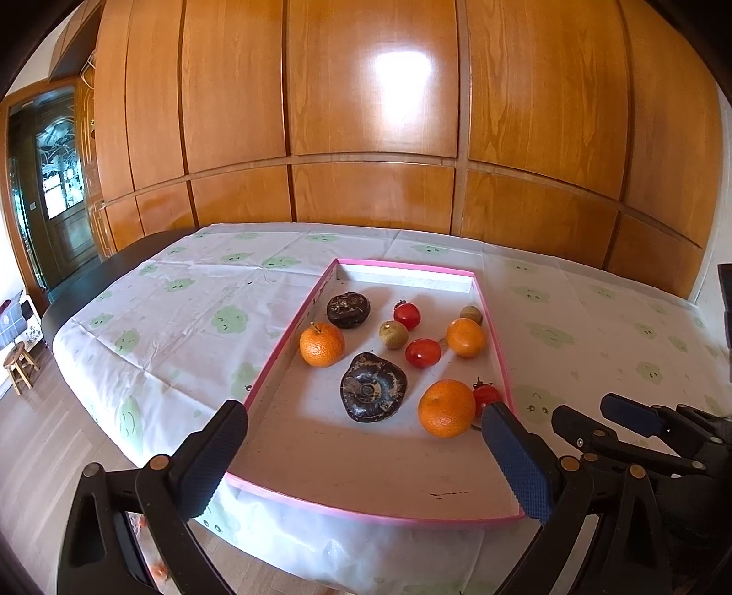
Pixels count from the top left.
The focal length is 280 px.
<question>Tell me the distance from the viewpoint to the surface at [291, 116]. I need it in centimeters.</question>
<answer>50.3 cm</answer>
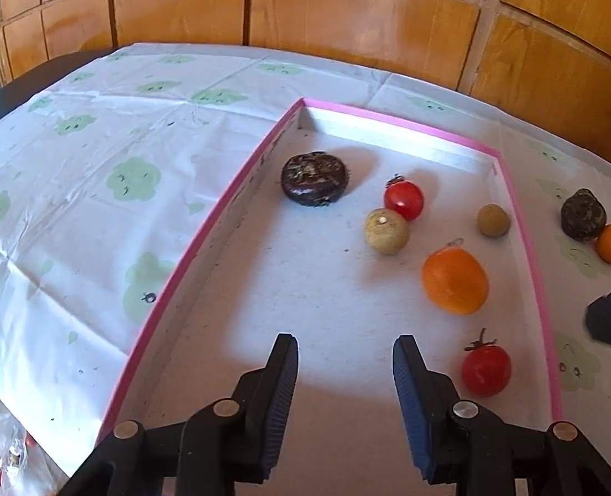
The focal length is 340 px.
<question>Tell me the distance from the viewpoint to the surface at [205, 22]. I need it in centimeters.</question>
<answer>52.1 cm</answer>
